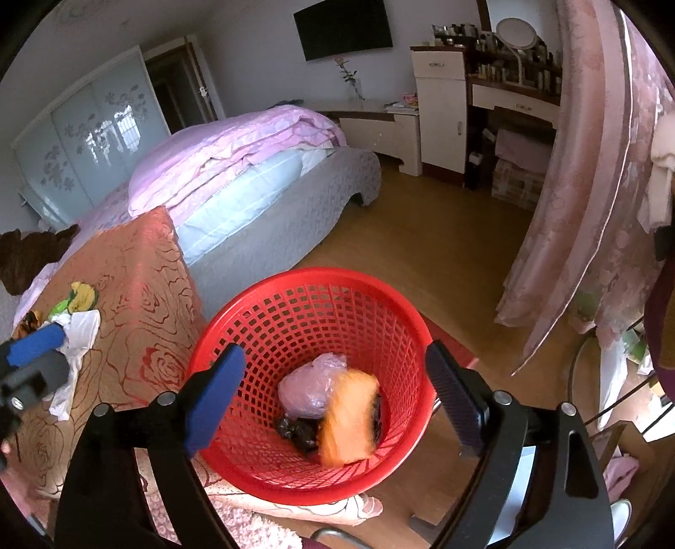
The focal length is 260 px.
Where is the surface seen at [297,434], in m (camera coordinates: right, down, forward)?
(-0.047, 0.192, 0.276)

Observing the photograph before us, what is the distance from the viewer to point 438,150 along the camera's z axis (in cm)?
123.8

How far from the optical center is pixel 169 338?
22.7 centimetres

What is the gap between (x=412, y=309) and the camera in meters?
0.195

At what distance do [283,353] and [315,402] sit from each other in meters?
0.072

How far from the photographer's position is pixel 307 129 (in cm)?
96.8

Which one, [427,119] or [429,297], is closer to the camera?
[429,297]

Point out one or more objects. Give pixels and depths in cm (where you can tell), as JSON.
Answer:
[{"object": "pink plastic bag", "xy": [301, 387], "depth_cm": 27.4}, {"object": "red mesh basket", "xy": [295, 320]}]

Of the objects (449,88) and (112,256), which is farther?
(449,88)

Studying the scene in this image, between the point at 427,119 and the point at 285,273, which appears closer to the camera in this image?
the point at 285,273

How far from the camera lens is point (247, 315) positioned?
0.826 feet

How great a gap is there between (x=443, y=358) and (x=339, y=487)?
0.107 m

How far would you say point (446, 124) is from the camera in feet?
3.533

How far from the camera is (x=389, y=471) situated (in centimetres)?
12.0

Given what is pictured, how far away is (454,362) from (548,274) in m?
0.572

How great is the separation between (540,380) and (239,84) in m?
4.051

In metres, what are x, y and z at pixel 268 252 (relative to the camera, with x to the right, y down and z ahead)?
(-0.248, -0.094, 0.935)

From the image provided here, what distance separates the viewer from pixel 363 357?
0.311 m
